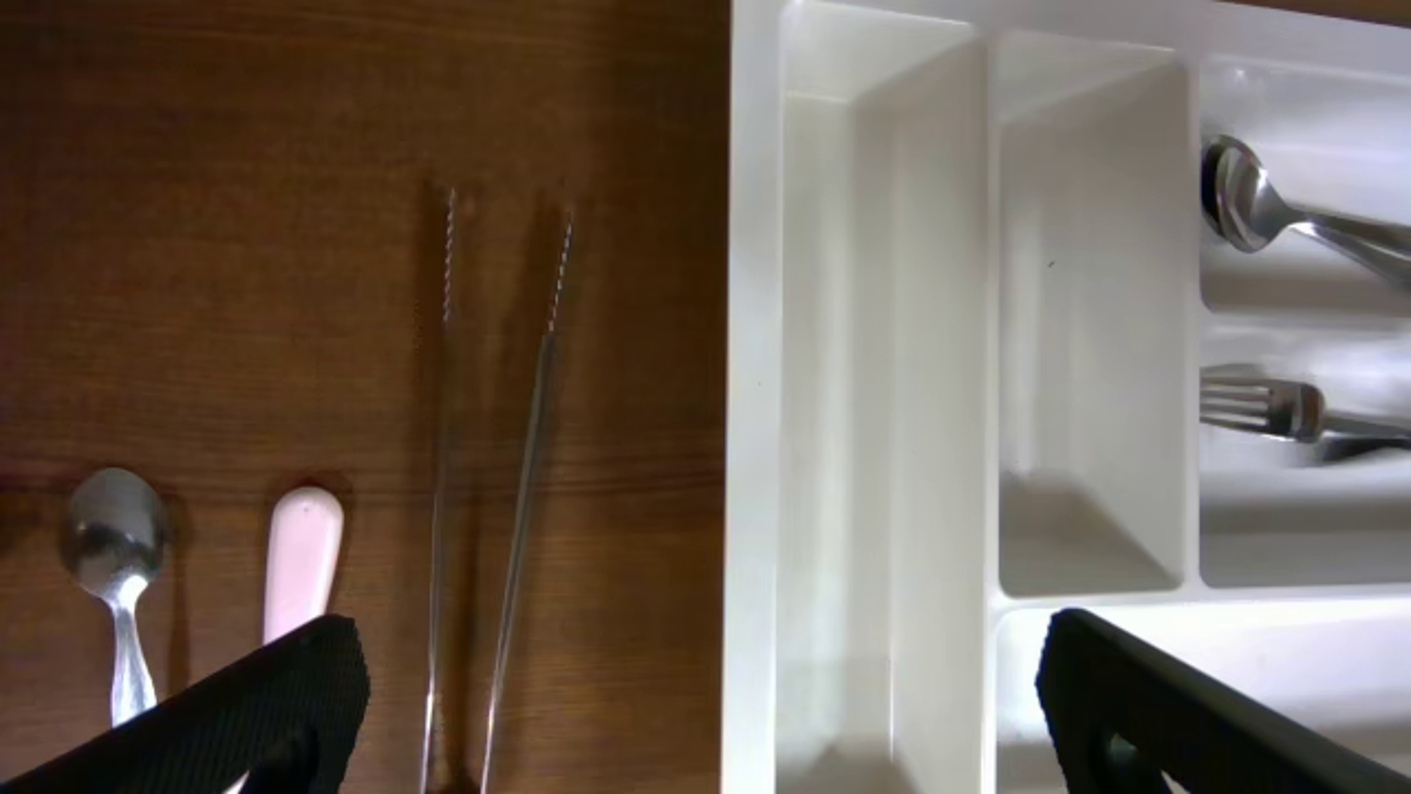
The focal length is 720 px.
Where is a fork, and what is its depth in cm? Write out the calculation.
Pixel: (1266, 406)
Edges: (1301, 442), (1309, 385)
Apparent size = sqrt((1309 - 1301)**2 + (442 - 385)**2) = 58 px
True size ~ 2.5 cm
Distance = focal length * true size / apparent size = 720 * 2.5 / 58 = 31.0 cm
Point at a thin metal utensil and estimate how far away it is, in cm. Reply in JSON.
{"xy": [552, 334], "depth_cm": 26.1}
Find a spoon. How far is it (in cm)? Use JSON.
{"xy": [120, 528], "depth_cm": 23.0}
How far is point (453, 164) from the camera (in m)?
0.256
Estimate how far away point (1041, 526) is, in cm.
29.7
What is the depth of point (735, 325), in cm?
22.3
